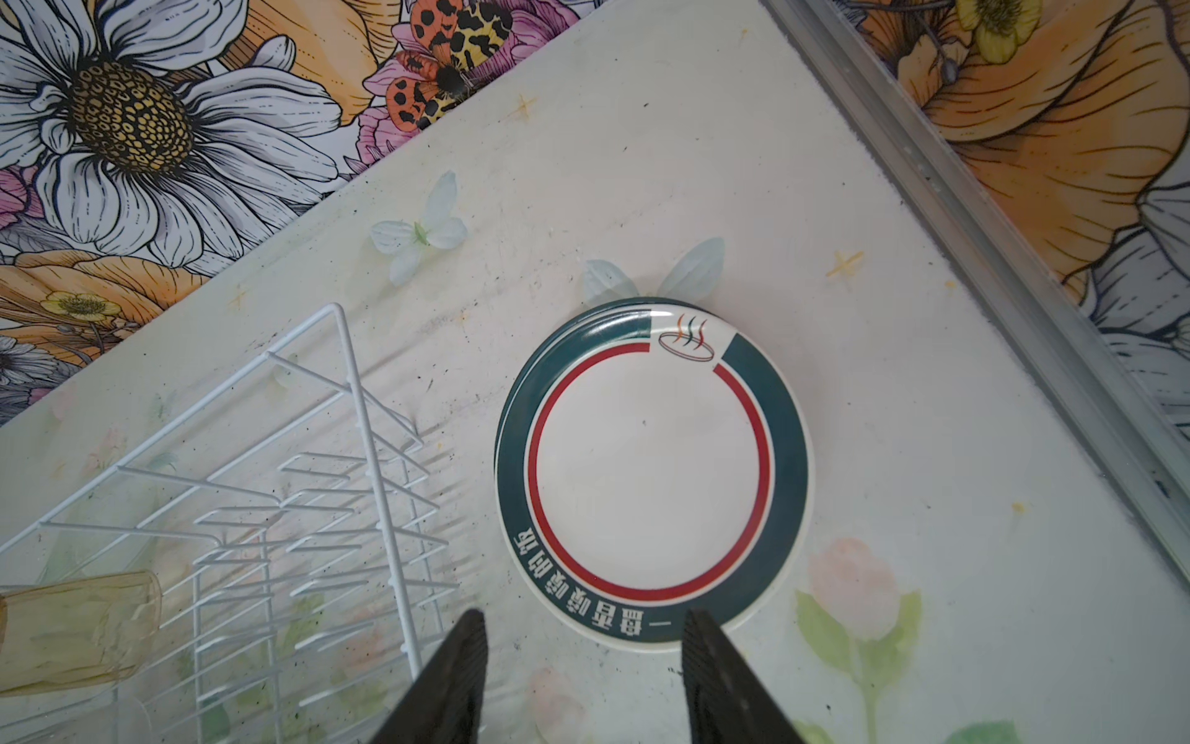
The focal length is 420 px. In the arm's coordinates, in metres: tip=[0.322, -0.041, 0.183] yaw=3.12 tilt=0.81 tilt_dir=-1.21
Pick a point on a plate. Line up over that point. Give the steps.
Plate: at (654, 463)
Going straight down, the gripper lands at: (675, 563)
Error right in the picture ~ -0.009 m
Error up in the picture ~ 0.052 m
Picture right, in the arm's axes = (cos(yaw), sin(yaw)) = (cos(3.12), sin(3.12)) = (-1.000, 0.022)
Picture up, in the arm's axes = (-sin(yaw), cos(yaw)) = (-0.022, -1.000)
Move = error right * picture right + error up * picture up = -0.009 * (-1.000, 0.022) + 0.052 * (-0.022, -1.000) = (0.008, -0.052) m
Target = tip + move = (0.322, -0.041) + (0.008, -0.052) = (0.330, -0.093) m
Length of the move = sqrt(0.008**2 + (-0.052)**2) = 0.053 m
Lined up to begin with (within 0.02 m)? 0.053 >= 0.02, so no
